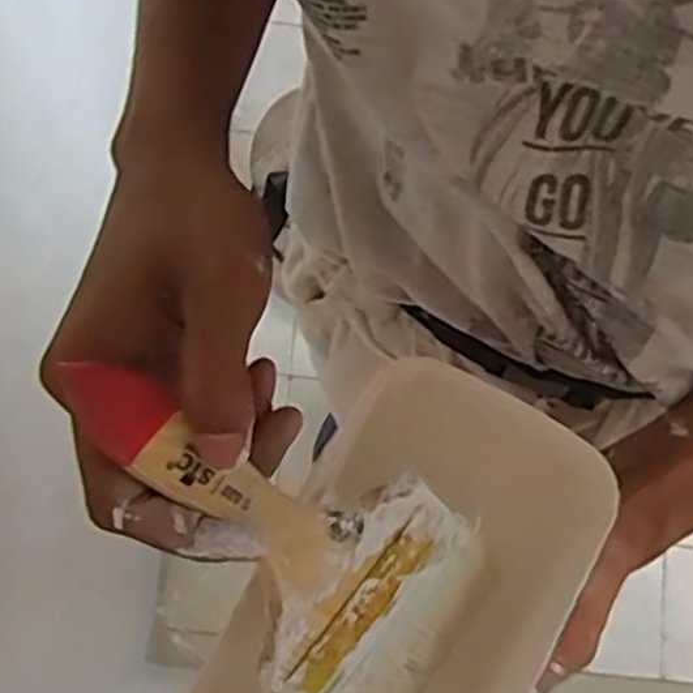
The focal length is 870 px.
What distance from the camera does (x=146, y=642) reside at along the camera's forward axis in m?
1.866

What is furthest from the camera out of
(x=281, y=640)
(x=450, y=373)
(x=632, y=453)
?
(x=632, y=453)

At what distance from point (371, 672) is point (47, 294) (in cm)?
68.3

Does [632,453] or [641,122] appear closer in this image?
[641,122]

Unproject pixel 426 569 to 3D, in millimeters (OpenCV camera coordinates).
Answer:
(31, 86, 336)

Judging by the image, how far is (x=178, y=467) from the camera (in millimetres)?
262

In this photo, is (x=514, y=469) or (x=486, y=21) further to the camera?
(x=514, y=469)

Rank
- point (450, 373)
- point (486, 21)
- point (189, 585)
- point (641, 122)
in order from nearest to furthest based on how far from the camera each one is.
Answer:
1. point (486, 21)
2. point (641, 122)
3. point (450, 373)
4. point (189, 585)

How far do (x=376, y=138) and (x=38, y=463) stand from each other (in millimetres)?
671

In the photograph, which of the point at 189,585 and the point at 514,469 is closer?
the point at 514,469

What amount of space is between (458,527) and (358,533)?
5.0 cm

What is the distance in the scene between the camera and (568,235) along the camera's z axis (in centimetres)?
29.8

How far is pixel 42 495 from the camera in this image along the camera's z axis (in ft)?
3.150

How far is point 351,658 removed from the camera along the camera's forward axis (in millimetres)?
319

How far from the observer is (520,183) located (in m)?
0.292

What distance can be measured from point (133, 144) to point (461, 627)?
22.9cm

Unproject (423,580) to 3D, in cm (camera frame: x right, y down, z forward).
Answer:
(3.0, 9.1, 33.7)

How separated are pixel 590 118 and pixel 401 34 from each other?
0.068m

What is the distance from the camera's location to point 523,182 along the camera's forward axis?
291 millimetres

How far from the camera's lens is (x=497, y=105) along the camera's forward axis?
288 millimetres

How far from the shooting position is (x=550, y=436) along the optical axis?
335mm

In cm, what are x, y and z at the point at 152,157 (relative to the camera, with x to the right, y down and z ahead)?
(-6.7, -6.5, 30.2)

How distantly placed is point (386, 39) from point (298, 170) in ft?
0.466
